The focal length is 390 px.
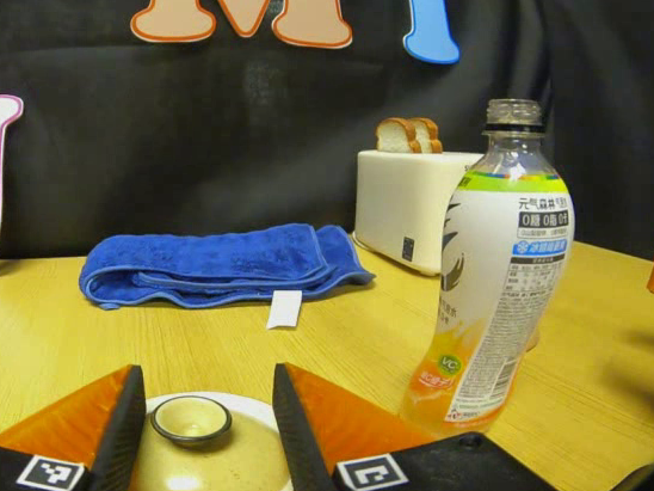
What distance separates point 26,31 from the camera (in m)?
0.367

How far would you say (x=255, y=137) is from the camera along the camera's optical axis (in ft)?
2.080

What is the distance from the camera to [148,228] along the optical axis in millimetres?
603

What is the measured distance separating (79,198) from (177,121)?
0.222m

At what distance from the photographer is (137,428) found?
10.8cm

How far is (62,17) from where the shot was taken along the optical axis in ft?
1.269

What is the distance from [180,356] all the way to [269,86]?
520 millimetres

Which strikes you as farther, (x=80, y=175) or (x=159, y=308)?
(x=80, y=175)

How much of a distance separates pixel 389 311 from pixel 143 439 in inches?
14.37

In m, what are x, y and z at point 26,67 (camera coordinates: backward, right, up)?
(-0.395, -0.451, 0.313)

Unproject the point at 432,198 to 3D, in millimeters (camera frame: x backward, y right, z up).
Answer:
(-540, 156, 71)

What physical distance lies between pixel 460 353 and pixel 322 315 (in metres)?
0.270

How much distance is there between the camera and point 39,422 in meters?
0.078

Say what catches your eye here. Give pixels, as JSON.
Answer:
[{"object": "uncapped water bottle", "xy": [504, 277]}, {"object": "cream lidded teacup", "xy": [211, 486]}]

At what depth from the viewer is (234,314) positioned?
0.409 meters

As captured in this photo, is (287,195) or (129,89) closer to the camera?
(129,89)

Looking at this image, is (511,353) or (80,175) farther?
(80,175)

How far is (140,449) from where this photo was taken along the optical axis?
0.104 meters
